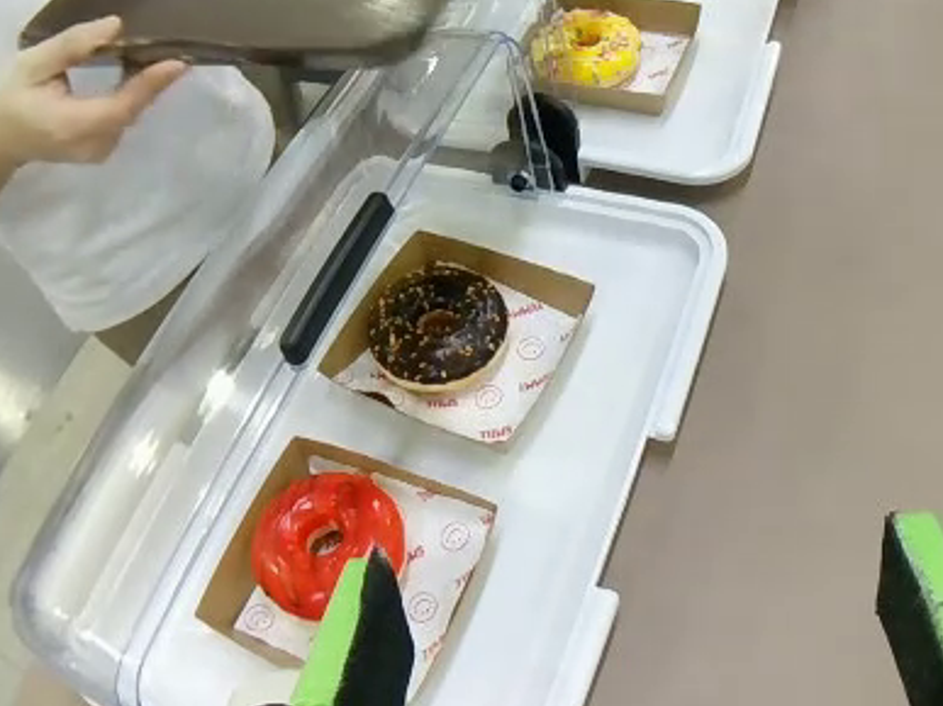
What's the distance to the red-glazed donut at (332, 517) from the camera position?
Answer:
approx. 486 millimeters
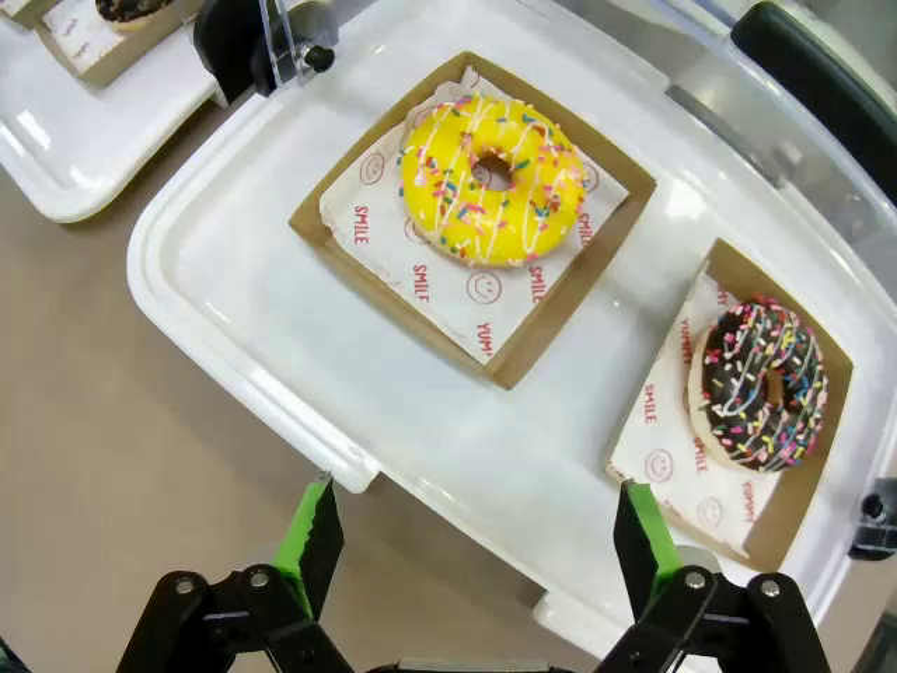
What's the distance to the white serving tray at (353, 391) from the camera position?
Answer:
approx. 239 millimeters
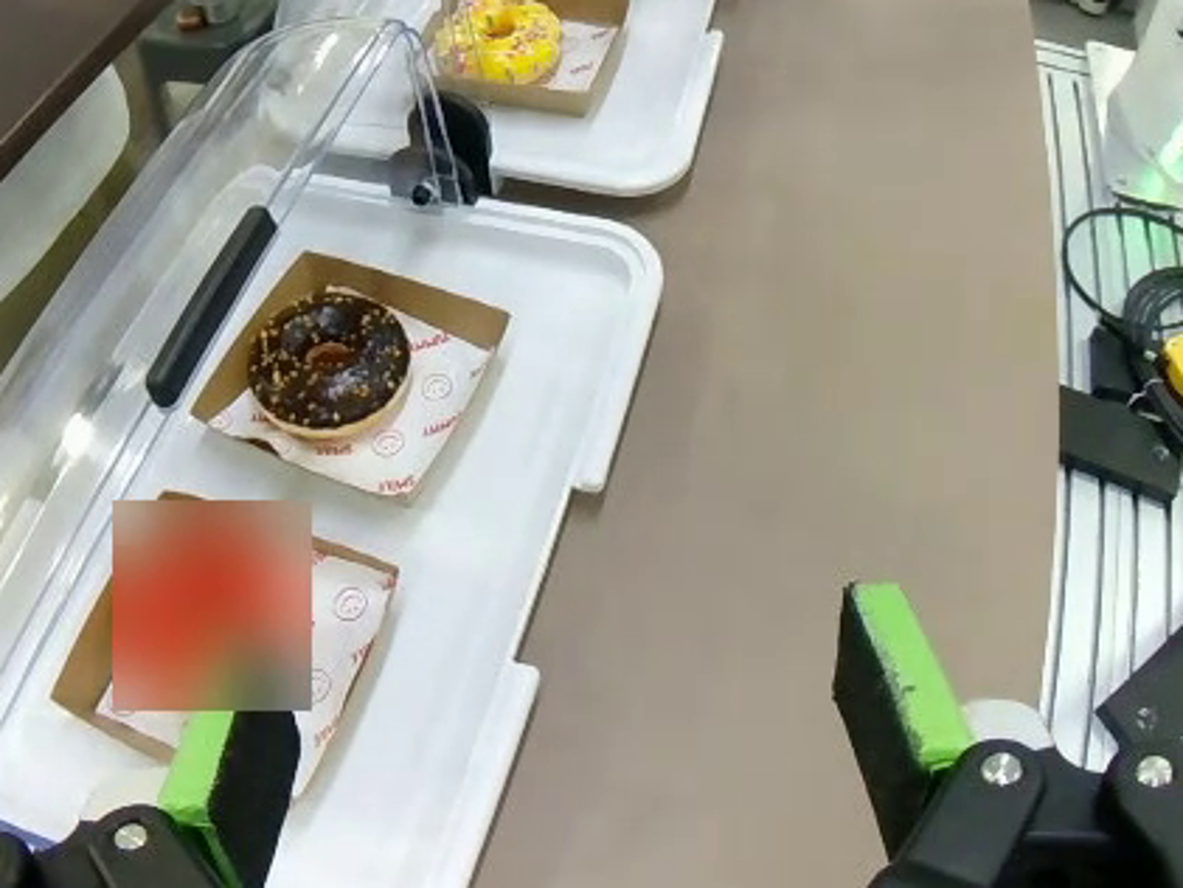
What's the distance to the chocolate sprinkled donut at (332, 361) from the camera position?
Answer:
approx. 569 millimeters
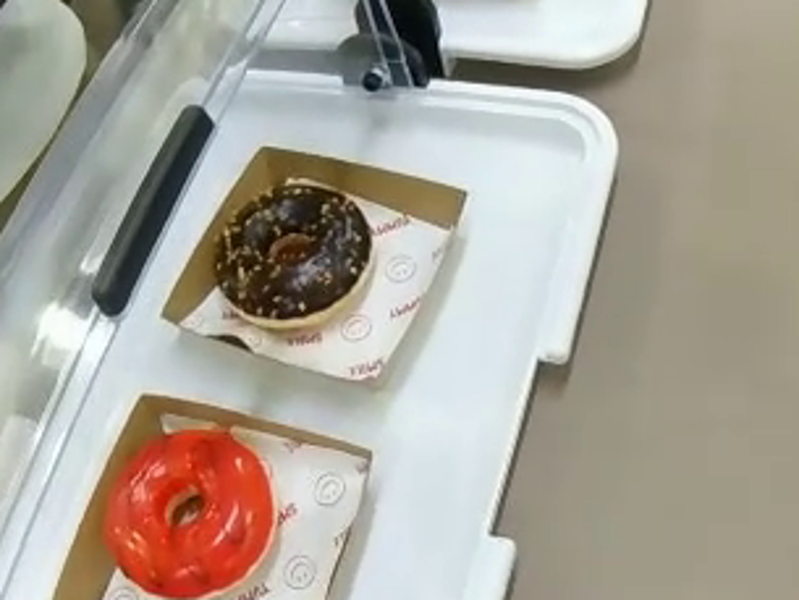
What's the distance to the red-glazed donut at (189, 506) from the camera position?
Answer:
approx. 474 millimeters
